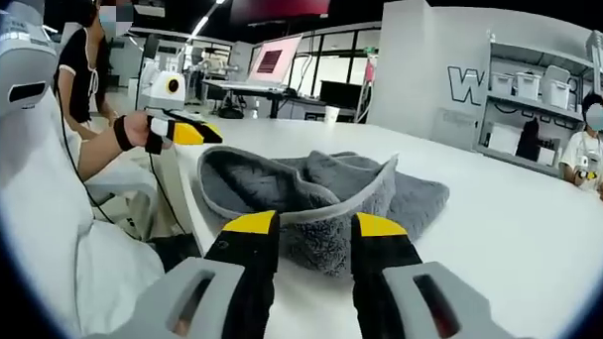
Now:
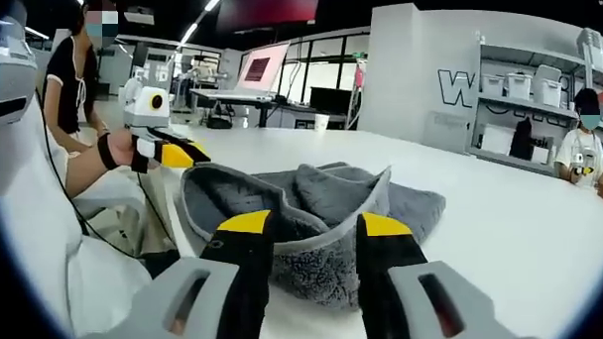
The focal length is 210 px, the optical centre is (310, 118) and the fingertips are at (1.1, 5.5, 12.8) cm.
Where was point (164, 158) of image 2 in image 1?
[176, 135]
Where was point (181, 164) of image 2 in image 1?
[194, 141]
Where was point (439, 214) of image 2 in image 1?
[443, 203]
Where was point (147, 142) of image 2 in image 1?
[161, 121]
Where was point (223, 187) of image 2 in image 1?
[237, 170]
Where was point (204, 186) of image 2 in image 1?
[220, 170]
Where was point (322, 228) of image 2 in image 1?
[334, 201]
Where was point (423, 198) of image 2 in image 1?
[429, 188]
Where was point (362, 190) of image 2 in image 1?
[369, 177]
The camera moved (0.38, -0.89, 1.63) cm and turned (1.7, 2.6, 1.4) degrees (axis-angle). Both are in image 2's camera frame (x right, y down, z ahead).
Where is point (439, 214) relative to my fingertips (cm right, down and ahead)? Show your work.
Same point in image 1: (443, 203)
Lens distortion: too large to triangulate
Estimated depth ~ 24.2 cm
Right of the camera ~ 19.1 cm
Down from the camera ~ 14.1 cm
From the fingertips = (right, down, depth) - fingertips = (19.1, 14.1, 24.2) - (1.1, 5.5, 12.8) = (18.0, 8.6, 11.4) cm
Between the fingers? no
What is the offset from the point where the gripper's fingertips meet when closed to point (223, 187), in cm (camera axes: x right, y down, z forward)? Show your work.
Same point in image 1: (237, 170)
Lens distortion: small
Corrected for the turn = (237, 170) rotated by (-1.7, -2.6, -1.4) degrees = (227, 180)
Disparity in y = 180 - 187 = -7 px, too small to triangulate
Estimated depth ~ 22.3 cm
Right of the camera ~ -10.2 cm
Down from the camera ~ 8.1 cm
From the fingertips = (right, down, depth) - fingertips = (-10.2, 8.1, 22.3) - (1.1, 5.5, 12.8) = (-11.3, 2.6, 9.5) cm
Between the fingers? no
